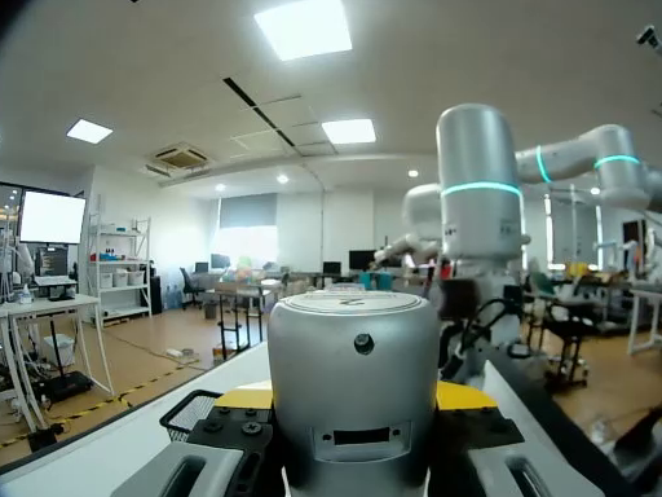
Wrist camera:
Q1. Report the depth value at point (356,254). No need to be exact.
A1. 14ft

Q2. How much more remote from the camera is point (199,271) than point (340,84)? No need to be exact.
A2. 10ft

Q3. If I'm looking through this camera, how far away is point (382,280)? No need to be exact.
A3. 6ft

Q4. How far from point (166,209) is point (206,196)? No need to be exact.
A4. 3ft

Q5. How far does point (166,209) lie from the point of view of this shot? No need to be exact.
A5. 16ft

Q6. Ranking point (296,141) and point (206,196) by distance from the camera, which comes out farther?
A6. Point (206,196)

